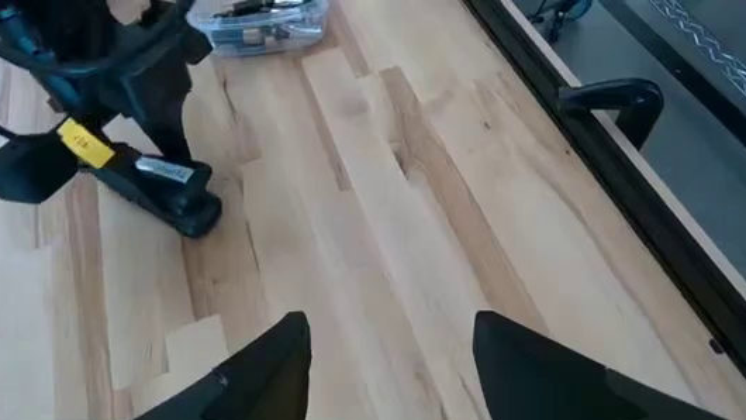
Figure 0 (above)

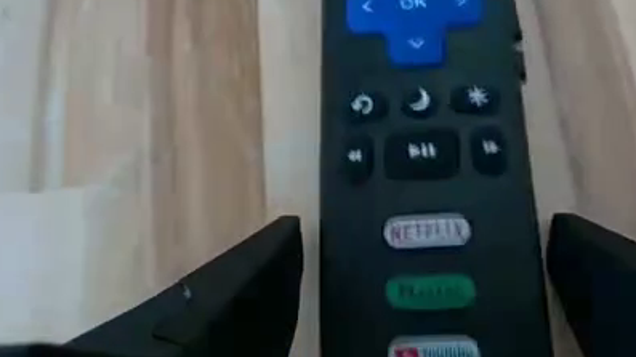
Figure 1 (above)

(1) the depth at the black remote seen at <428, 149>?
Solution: 93 millimetres
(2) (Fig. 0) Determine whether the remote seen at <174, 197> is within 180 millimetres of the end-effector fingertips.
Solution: No
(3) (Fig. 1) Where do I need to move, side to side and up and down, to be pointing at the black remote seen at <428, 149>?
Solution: 3 millimetres to the left, then 23 millimetres up
